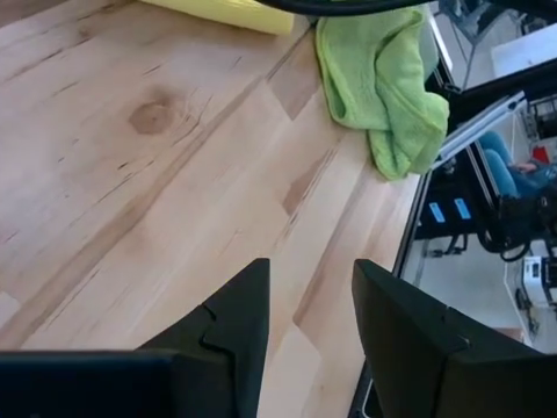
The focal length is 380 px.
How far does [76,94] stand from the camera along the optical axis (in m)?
0.177

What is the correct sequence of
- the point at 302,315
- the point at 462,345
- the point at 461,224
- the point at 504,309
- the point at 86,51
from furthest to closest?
the point at 504,309
the point at 461,224
the point at 302,315
the point at 86,51
the point at 462,345

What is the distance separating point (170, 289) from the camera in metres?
0.195

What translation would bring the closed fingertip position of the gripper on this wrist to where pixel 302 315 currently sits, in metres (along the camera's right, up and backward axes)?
(0.005, -0.055, -0.157)

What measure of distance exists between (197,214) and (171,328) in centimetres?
15.4

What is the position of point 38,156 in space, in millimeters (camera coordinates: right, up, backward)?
(-102, 23, -161)

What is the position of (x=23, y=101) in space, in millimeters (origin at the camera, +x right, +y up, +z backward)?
(-108, 46, -160)

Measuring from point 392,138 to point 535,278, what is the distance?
4.523m

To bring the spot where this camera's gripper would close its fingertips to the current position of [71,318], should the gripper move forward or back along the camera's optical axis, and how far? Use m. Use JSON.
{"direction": "forward", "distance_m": 0.049}

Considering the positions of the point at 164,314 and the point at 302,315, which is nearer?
the point at 164,314

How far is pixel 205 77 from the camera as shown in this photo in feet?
0.785

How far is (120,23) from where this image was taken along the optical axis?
20.0cm

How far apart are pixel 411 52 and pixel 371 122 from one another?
0.296ft

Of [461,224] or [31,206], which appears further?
[461,224]

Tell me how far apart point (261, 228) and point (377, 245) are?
158 millimetres

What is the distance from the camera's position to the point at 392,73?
38.8 cm

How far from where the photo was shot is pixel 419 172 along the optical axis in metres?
0.438

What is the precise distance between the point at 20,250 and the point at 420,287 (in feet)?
7.927

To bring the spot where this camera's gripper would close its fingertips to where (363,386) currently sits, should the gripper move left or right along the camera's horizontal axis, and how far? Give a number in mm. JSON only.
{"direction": "right", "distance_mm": 57}

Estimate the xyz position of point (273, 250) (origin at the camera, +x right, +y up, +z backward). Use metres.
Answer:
(-0.003, -0.028, -0.256)

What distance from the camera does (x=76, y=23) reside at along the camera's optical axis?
0.183m

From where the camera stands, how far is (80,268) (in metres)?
0.165

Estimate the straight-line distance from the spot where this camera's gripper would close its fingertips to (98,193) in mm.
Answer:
120

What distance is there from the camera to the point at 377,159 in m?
0.381

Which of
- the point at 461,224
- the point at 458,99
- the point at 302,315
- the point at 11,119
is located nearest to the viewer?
the point at 11,119

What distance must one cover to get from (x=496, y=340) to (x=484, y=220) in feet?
2.155

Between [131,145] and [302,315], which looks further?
[302,315]
